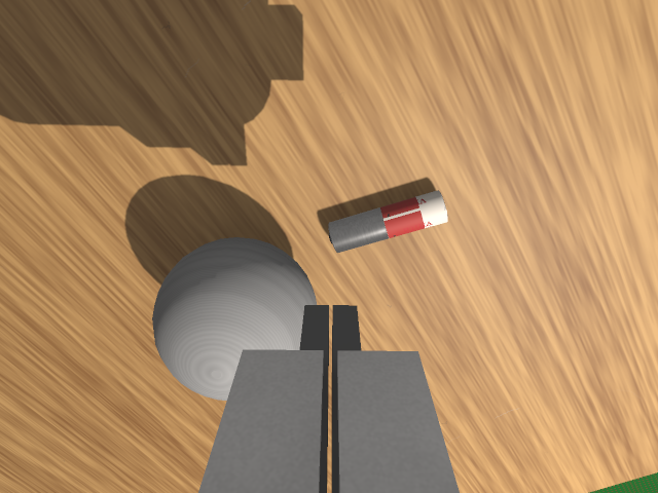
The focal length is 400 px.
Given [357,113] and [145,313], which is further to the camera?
[145,313]

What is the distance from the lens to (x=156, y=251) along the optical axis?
7.61 inches

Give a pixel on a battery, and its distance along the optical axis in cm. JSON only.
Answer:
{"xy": [388, 222], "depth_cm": 16.8}

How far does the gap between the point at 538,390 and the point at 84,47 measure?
0.906 ft

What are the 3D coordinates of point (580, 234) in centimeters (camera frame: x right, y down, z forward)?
(11.5, -0.5, 18.2)

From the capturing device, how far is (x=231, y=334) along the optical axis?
0.442 feet

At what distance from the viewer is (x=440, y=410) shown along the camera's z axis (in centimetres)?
23.6

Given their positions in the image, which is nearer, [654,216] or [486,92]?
[486,92]

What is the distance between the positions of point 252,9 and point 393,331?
160 millimetres

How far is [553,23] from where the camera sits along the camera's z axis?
5.72 inches

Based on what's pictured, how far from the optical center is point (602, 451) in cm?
24.7

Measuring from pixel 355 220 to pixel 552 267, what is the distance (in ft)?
0.328

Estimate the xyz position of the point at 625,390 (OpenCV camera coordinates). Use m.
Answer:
(0.167, 0.082, 0.224)

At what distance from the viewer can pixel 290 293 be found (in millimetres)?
148

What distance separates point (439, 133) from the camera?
6.46 inches

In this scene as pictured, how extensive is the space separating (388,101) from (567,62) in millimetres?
68

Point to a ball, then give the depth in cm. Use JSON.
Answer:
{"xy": [227, 310], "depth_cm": 13.6}

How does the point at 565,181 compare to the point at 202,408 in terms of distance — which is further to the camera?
the point at 202,408

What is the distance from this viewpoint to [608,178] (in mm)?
170
